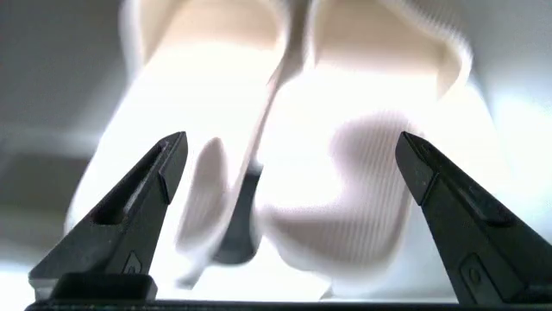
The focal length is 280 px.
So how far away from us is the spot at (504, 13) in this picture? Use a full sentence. From the viewpoint of this photo, the spot at (504, 13) is 282mm away.
